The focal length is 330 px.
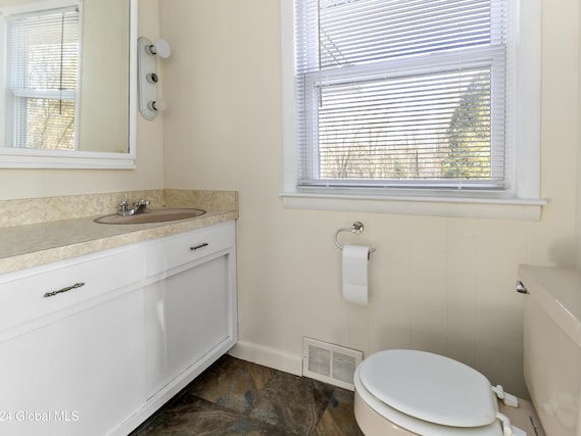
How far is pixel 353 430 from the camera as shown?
1.34 metres

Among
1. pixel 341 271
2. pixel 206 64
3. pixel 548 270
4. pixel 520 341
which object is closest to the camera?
pixel 548 270

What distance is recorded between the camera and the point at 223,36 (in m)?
1.79

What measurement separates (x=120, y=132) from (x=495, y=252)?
1864 mm

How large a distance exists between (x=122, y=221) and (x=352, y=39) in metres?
1.38

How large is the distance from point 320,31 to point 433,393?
157 centimetres

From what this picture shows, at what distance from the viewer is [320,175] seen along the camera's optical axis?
1643 mm

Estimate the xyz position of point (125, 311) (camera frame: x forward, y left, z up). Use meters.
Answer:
(1.23, 0.61, -0.34)

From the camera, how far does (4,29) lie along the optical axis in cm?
128

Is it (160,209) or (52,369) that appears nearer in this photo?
(52,369)

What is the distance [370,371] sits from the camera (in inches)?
40.1

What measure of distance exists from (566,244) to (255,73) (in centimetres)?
155

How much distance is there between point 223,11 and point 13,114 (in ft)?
3.64

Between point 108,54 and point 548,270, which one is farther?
point 108,54

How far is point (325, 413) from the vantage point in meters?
1.44

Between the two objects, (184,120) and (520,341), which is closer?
(520,341)

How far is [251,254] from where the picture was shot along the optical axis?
180cm

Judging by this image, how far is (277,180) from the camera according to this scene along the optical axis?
1.69 m

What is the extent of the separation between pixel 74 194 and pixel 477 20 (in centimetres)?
191

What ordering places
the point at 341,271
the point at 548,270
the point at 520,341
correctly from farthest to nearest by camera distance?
the point at 341,271, the point at 520,341, the point at 548,270

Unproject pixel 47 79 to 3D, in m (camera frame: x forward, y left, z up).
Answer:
(1.42, 1.02, 0.59)

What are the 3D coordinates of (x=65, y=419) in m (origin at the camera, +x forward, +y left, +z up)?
(1.05, 0.70, -0.63)

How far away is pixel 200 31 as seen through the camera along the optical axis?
1855mm
